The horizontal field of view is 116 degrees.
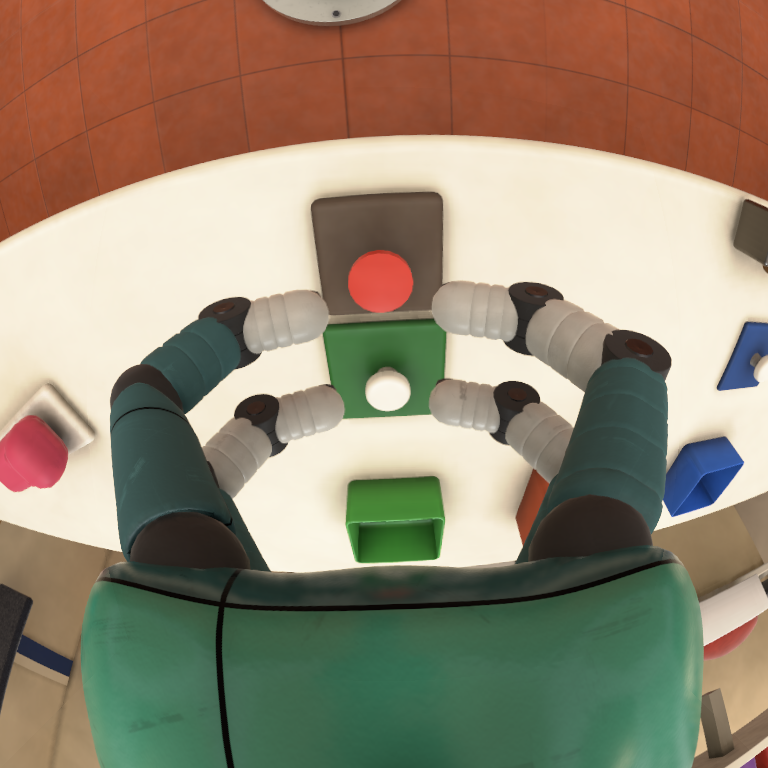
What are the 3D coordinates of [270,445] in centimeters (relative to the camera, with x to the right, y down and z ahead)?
(-3.7, 2.0, 11.9)

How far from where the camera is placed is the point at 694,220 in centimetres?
22.0

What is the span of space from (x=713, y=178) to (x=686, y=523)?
147.8 cm

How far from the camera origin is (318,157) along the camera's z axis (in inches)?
8.19

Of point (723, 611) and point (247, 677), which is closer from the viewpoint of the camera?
point (247, 677)

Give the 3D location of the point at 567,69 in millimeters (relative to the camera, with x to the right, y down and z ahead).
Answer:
(552, -947, 763)

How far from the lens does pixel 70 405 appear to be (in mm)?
331

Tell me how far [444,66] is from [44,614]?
10.946 feet

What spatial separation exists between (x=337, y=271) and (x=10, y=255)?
32.8 centimetres

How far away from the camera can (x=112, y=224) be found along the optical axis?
0.221 metres

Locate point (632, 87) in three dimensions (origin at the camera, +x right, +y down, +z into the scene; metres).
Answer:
(0.801, -0.956, 0.761)

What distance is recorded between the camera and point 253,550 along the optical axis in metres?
0.085

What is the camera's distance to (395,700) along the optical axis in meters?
0.023

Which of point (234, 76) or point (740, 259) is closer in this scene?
point (740, 259)

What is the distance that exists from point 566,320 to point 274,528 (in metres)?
0.474

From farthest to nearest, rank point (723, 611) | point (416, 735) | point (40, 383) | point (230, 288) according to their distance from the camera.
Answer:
point (723, 611)
point (40, 383)
point (230, 288)
point (416, 735)

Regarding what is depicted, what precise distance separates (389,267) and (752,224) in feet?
1.059

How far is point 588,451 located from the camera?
0.053 metres

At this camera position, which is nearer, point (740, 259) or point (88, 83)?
point (740, 259)

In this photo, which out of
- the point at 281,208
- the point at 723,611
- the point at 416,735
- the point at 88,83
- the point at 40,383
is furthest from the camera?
the point at 723,611

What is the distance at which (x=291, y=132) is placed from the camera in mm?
911

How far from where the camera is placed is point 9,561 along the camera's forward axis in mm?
1229

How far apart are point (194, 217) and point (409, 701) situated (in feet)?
0.930
